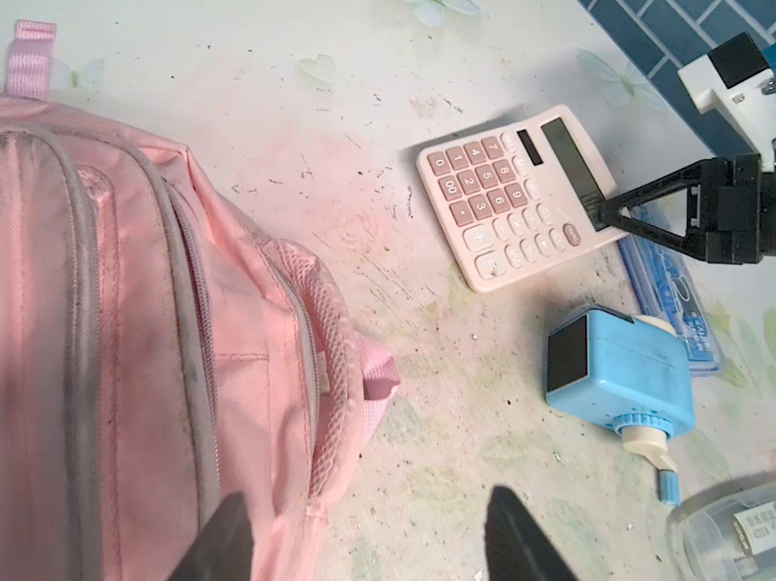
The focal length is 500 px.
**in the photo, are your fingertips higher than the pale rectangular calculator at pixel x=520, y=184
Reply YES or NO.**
NO.

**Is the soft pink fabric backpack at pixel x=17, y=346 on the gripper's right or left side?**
Left, I think.

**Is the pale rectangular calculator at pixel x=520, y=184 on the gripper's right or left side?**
Right, I think.

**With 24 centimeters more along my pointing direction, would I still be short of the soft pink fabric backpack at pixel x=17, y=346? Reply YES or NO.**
NO.

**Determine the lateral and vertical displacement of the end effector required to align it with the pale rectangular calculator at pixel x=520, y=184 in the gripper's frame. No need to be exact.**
It's 0.13 meters to the right and 0.07 meters down in the gripper's frame.

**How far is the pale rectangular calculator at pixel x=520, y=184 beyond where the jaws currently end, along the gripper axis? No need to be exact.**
It's 0.31 meters.

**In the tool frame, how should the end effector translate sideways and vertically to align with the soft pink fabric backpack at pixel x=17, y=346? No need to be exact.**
To line the gripper up with the soft pink fabric backpack at pixel x=17, y=346 in its own frame, it should move 0.15 meters to the left and 0.06 meters down.

